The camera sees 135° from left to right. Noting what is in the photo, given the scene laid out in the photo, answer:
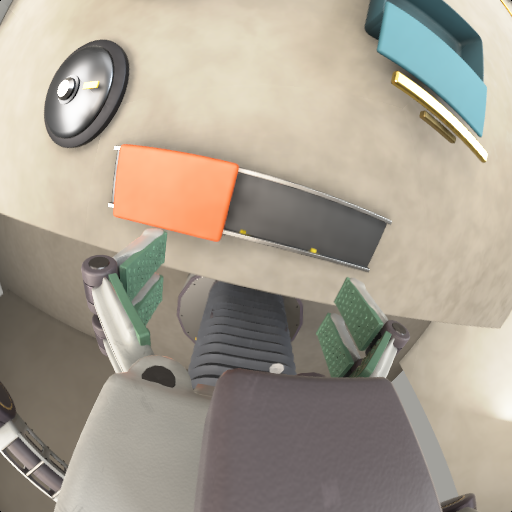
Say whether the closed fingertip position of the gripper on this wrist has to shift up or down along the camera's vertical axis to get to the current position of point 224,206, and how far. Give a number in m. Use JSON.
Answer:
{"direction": "up", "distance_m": 0.066}

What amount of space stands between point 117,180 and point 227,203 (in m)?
0.114

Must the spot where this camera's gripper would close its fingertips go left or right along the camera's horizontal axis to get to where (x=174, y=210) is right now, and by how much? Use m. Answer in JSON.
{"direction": "left", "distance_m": 0.073}

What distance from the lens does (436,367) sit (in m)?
1.166

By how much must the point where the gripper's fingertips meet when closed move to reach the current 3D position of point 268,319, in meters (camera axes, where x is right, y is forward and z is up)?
(0.044, 0.550, -0.184)

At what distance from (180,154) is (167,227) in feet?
0.231

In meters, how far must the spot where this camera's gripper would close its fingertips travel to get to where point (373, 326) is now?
0.075

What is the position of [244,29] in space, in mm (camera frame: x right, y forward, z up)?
(-12, 135, 231)

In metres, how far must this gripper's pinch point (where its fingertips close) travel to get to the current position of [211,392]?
0.090

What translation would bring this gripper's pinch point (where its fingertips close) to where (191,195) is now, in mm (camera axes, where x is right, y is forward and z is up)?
(-55, 50, 76)

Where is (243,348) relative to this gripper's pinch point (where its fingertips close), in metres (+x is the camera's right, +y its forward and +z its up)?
(-0.030, 0.408, -0.224)

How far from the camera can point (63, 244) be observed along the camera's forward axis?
1.055 meters

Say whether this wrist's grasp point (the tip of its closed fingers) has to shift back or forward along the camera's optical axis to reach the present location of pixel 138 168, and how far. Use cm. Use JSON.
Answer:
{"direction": "forward", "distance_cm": 3.7}

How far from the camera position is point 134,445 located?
0.024m

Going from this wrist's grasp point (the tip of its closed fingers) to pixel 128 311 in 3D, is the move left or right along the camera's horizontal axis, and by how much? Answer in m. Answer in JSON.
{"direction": "left", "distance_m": 0.036}

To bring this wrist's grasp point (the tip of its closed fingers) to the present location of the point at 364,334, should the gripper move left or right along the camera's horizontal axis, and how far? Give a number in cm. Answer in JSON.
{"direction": "right", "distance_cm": 5.9}

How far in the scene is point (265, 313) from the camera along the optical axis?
0.714 m

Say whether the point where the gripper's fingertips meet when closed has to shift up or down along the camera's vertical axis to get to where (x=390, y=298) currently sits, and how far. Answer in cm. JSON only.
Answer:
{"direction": "down", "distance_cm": 4.1}

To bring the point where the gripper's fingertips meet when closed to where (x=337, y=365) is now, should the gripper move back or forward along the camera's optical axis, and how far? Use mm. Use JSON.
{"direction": "back", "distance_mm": 23}

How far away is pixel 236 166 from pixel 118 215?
0.130m
